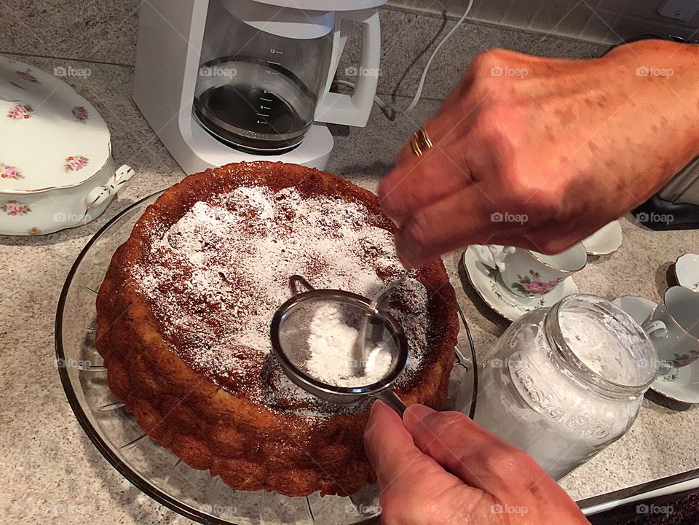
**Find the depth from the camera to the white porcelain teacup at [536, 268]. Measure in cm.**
It's about 75 cm away.

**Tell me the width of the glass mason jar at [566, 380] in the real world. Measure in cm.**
That'd be about 11 cm.

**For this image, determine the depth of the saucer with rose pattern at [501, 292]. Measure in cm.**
I'd say 78 cm.

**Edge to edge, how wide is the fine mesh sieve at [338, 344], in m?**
The fine mesh sieve at [338, 344]: about 0.07 m.

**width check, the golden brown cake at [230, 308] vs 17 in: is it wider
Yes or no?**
no

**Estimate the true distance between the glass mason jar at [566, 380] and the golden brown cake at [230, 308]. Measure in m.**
0.23 m

